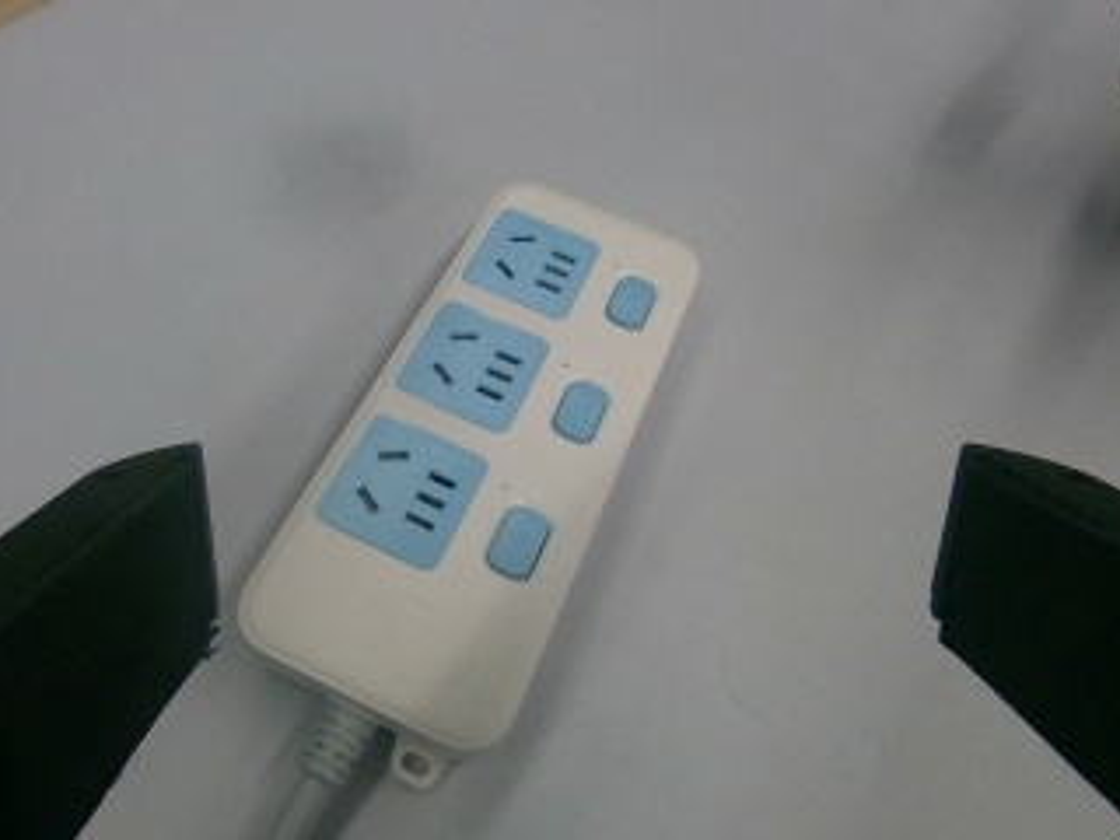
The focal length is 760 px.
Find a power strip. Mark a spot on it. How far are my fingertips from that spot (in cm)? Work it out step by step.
Where the fingertips would meet: at (569, 470), depth: about 11.4 cm
Power strip: at (414, 575), depth: about 18.6 cm
Forward = object depth - fingertip depth = 18.6 - 11.4 = 7.2 cm
Right of the fingertips: about -3.2 cm
Down from the fingertips: about 3.1 cm
Straight-line distance = sqrt(forward^2 + right^2 + down^2) = sqrt(7.2^2 + (-3.2)^2 + 3.1^2) = 8.5 cm
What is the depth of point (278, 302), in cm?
25.6
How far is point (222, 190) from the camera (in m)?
0.277
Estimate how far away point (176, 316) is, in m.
0.250
